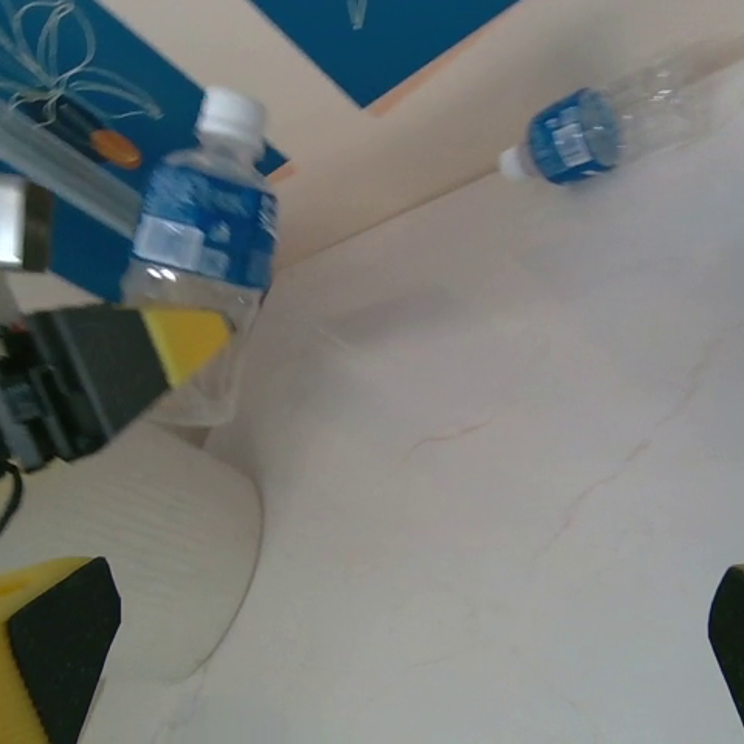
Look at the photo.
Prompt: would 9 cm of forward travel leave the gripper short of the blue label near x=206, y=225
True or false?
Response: True

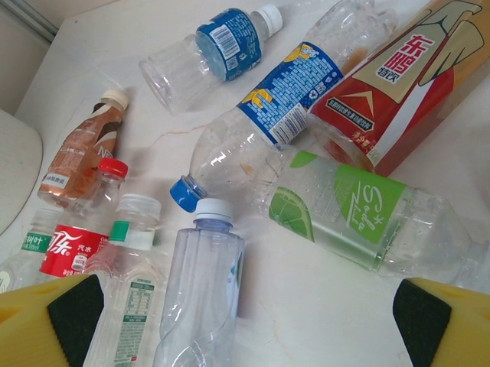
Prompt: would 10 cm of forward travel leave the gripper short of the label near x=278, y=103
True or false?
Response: True

